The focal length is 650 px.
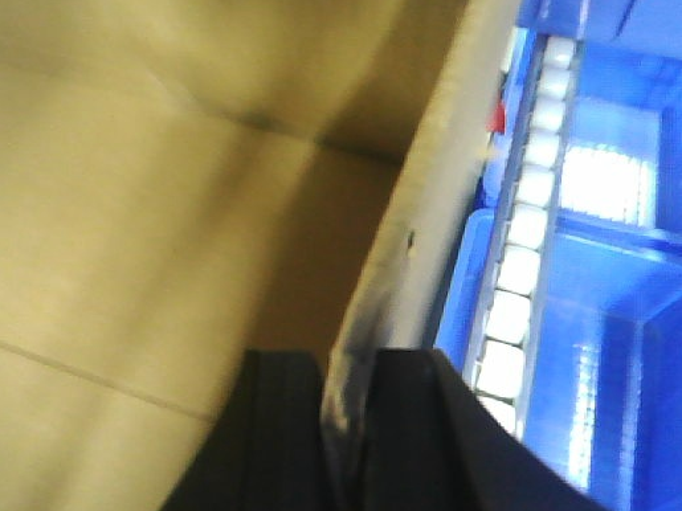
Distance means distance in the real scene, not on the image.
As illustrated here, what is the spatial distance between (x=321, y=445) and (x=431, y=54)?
22.0 centimetres

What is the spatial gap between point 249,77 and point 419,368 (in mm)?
237

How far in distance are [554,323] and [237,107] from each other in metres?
0.714

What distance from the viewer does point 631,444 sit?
2.911ft

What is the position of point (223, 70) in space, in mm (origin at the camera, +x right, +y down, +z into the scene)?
(-58, -91, 316)

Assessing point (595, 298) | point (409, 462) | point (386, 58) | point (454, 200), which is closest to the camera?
point (409, 462)

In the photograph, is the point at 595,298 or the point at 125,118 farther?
the point at 595,298

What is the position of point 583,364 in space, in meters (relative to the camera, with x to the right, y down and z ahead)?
(0.341, 0.153, 0.940)

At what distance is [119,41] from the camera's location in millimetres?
331

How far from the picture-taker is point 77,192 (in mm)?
335

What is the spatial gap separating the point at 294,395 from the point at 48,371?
0.240 metres

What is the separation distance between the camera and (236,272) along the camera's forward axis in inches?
12.25

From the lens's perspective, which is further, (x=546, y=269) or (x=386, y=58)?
(x=546, y=269)

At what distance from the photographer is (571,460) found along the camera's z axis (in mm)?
876

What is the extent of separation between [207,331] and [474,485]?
0.235m

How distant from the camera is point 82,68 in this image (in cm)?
35.7

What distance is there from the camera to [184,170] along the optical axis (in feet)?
1.106

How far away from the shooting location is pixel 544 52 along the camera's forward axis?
1.678ft

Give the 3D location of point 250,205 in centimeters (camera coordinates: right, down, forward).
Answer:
(-4.5, -2.5, 32.6)

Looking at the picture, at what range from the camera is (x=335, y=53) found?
283mm

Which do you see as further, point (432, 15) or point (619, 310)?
point (619, 310)

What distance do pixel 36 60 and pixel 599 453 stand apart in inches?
32.73

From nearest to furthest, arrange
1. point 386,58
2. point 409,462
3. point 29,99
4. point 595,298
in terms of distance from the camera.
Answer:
point 409,462, point 386,58, point 29,99, point 595,298
